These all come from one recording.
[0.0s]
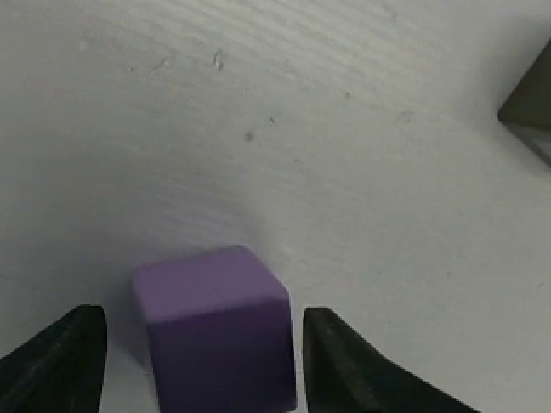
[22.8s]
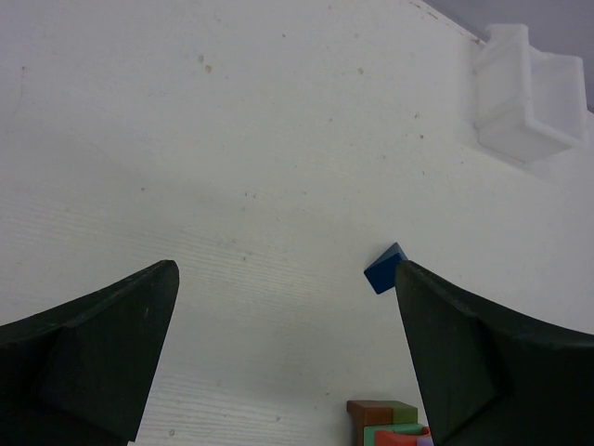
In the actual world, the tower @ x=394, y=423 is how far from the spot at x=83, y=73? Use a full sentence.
A string stretched from the tower @ x=394, y=423 to the spot at x=83, y=73 would measure 39.5 cm.
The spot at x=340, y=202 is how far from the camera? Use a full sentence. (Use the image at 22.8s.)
The photo places the spot at x=340, y=202 at a depth of 37.5 cm.
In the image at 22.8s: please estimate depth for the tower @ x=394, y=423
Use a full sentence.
Relative to the camera, the tower @ x=394, y=423 sits at a depth of 31.6 cm.
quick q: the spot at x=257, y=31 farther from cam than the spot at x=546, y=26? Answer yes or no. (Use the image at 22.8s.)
no
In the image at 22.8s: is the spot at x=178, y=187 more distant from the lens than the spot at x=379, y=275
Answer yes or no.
no
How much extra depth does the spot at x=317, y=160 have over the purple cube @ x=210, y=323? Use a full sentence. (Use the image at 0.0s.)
The camera's distance to the spot at x=317, y=160 is greater than its distance to the purple cube @ x=210, y=323 by 3.3 cm.
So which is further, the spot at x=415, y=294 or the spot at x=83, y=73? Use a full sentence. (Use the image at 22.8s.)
Between the spot at x=415, y=294 and the spot at x=83, y=73, the greater distance from the camera belongs to the spot at x=83, y=73.
